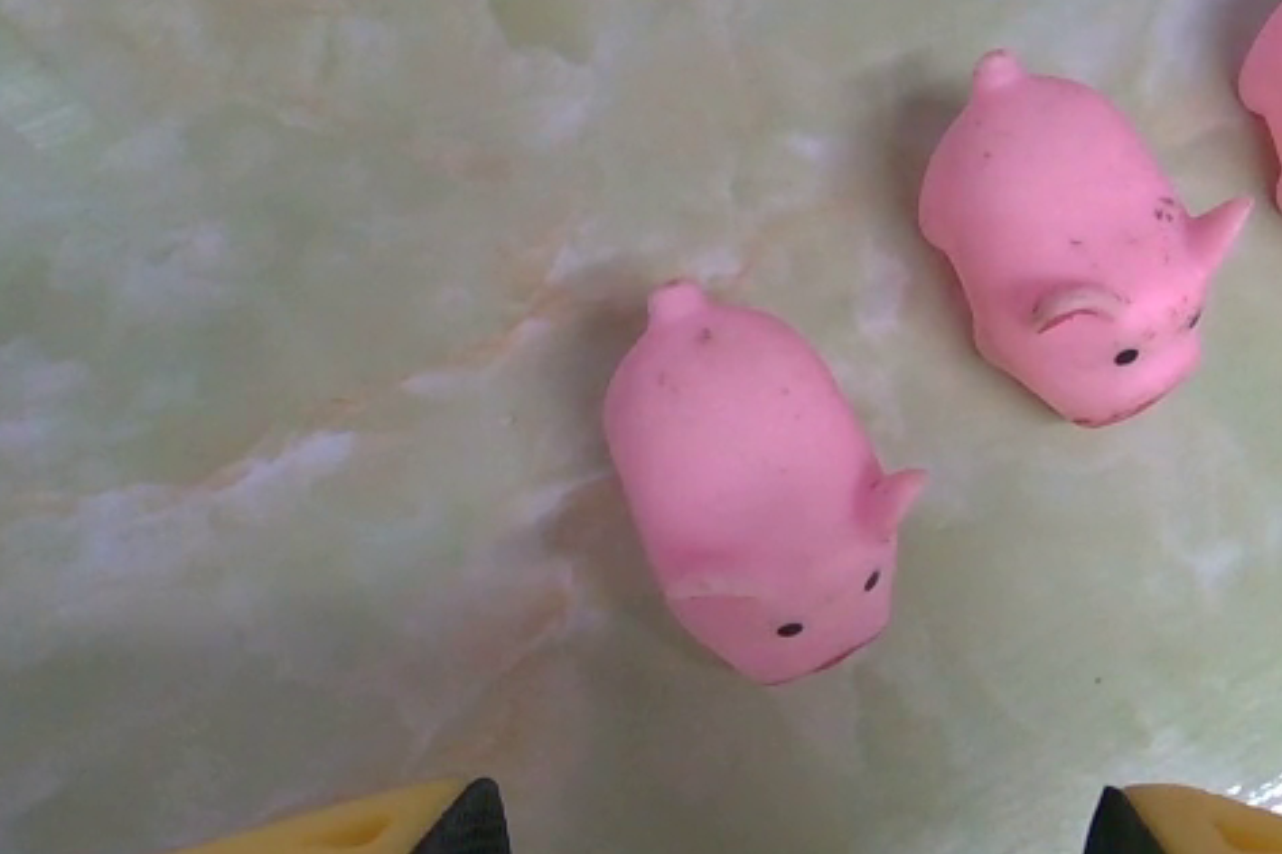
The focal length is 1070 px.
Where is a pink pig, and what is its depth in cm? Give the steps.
Position in the image: (768, 511)
Edge pixels: (630, 354), (879, 634)
Size in the image = √((879 - 630)² + (634 - 354)²) = 375 px
Real size ≈ 4.5 cm
Depth = focal length × real size / size in the image = 1070 × 4.5 / 375 = 12.8 cm
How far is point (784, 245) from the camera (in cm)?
15.3
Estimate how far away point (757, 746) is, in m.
0.139
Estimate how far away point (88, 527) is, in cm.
13.3
